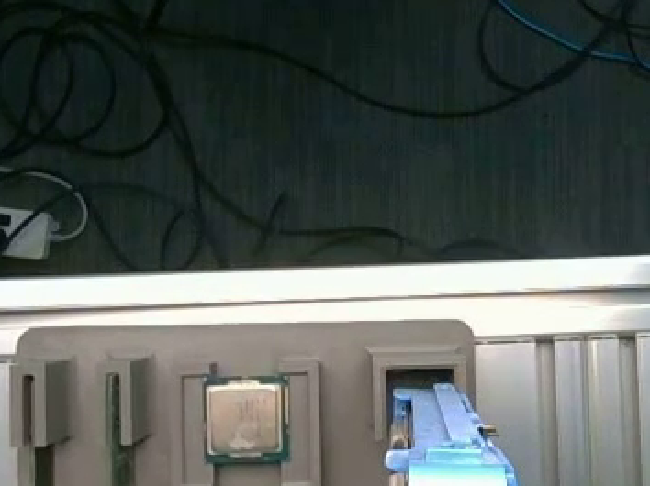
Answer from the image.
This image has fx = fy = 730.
Q: How far from the grey holder plate located at <149, 364> is the point at <195, 413>? Answer in a sentence.
A: The actual distance between the point at <195, 413> and the grey holder plate located at <149, 364> is close to 31 millimeters.
Q: How far from the point at <112, 186> is the point at <232, 145>? Answer in a sentence.
A: The actual distance between the point at <232, 145> and the point at <112, 186> is close to 197 millimeters.
Q: How far from the point at <340, 158> is the point at <59, 459>? Answer in a sentence.
A: The actual distance between the point at <59, 459> and the point at <340, 158> is close to 862 millimeters.
Q: How far from the point at <156, 2> is the point at <168, 184>? Answer in a sentence.
A: The actual distance between the point at <168, 184> and the point at <156, 2> is close to 284 millimeters.
